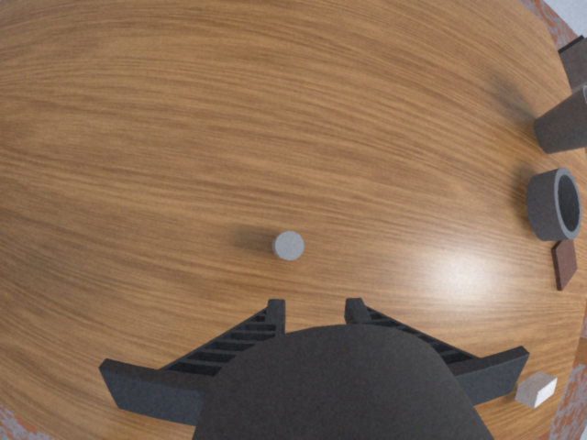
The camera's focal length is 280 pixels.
Which side would I find the block at (536, 389) on relative to my fingers, left or right? My answer: right.
Find the gripper displacement, left-right and up-down in the camera view, that aligns it with the cylinder. I need it in millimetres. A rough figure will do. Adjust 13 mm to the left and 5 mm up.
How far off is the cup from the hand's fingertips in millimetres? A rough figure will do. approx 414 mm
Which gripper-frame move puts the fingers right at the roll of tape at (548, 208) in millimetres? A rough figure will do. 303 mm to the right, 27 mm up and 127 mm forward, relative to the hand.
How do I get my jaws over to pixel (139, 39)? Need all three directions. I need it in millimetres. A rough figure will do. It needs 176 mm to the left, 207 mm up and 154 mm forward.
For alignment with pixel (325, 149), how should the TCP move across and up or down in its own frame in millimetres? A rough figure will do. Adjust 18 mm to the right and 73 mm up.
How much does the wrist need to advance for the fingertips to be even with the block at (536, 389) in millimetres? A rough figure will do. 56 mm in the pointing direction.
